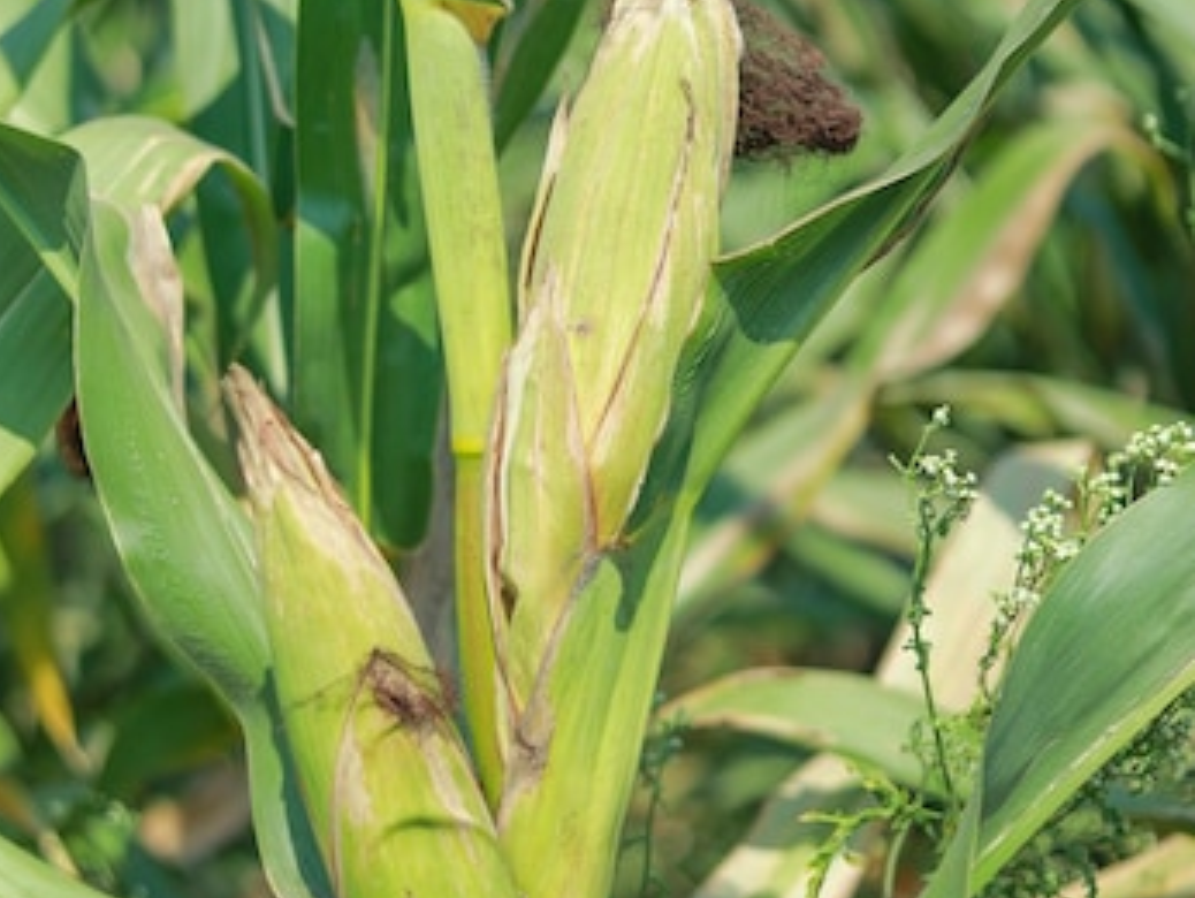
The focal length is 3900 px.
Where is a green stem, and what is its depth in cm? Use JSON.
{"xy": [467, 316], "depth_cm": 100.9}
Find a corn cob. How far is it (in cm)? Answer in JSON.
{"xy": [613, 274], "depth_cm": 96.8}
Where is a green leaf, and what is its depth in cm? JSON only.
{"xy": [195, 568], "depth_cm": 101.5}
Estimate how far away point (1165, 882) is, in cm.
124.9
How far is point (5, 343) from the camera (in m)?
1.119
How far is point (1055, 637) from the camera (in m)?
0.970
